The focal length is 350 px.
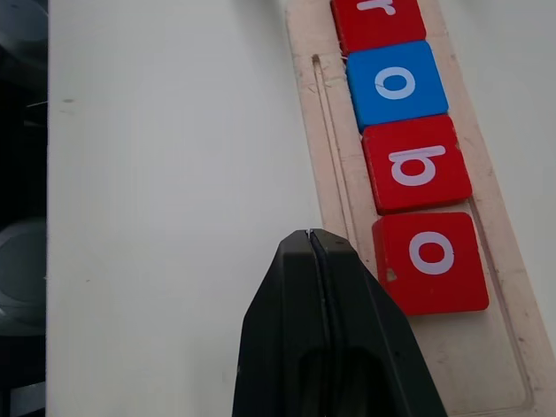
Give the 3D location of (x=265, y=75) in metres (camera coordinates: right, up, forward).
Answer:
(-0.006, 0.062, 0.164)

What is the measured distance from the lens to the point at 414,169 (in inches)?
4.74

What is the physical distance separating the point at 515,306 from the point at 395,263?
4.1cm

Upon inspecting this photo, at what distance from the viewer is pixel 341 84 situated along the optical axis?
0.452 feet

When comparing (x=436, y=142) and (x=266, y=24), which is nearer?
(x=436, y=142)

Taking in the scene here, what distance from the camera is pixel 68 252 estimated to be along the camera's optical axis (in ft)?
0.486

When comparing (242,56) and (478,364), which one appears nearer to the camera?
(478,364)

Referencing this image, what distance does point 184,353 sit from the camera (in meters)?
0.137

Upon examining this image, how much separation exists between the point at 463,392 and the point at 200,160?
12.7cm

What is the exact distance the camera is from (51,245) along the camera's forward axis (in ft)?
0.489

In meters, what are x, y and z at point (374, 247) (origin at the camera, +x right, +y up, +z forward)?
(0.033, -0.013, 0.120)

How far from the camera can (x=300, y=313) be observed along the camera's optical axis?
6.3 centimetres

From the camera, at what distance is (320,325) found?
62mm

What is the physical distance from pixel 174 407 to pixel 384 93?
14.3 centimetres

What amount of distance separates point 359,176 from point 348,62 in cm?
4.6

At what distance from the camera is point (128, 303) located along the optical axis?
5.61 inches

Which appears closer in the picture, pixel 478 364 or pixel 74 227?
pixel 478 364

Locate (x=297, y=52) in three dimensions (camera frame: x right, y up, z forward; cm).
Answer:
(0.8, 6.4, 14.5)

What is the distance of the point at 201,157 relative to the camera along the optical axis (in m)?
0.153
